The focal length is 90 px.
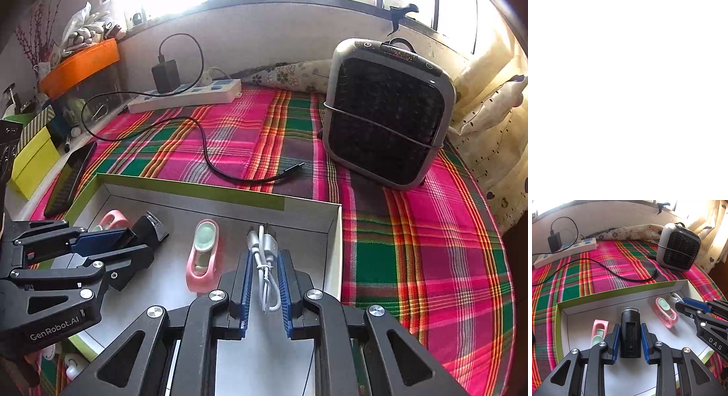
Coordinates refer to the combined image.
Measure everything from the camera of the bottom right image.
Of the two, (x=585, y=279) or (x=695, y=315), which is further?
(x=585, y=279)

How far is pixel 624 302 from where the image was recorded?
15.2 cm

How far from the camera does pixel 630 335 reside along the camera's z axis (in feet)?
0.337

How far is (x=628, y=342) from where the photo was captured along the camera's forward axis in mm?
99

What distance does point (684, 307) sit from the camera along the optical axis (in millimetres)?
132

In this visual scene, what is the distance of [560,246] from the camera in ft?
0.738

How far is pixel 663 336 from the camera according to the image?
12.8 cm

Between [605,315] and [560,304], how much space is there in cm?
7.1

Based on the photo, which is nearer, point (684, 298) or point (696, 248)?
point (684, 298)

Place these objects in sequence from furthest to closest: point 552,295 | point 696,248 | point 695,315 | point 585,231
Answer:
point 585,231 > point 696,248 > point 552,295 > point 695,315

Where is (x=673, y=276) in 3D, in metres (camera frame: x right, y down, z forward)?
(0.118, -0.060, 0.226)

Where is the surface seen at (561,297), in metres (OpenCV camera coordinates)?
(-0.130, -0.003, 0.144)

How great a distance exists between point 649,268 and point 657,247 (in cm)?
19.8

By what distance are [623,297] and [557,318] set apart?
10.0cm

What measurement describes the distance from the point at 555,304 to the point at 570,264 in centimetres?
13.2

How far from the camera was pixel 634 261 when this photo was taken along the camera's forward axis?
23.9 cm

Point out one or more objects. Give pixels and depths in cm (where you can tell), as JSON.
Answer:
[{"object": "grey fan heater", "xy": [678, 247], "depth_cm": 18.7}, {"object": "white power strip", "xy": [566, 251], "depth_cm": 22.3}, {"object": "loose black cable", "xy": [610, 271]}]

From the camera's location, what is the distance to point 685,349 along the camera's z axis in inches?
2.45
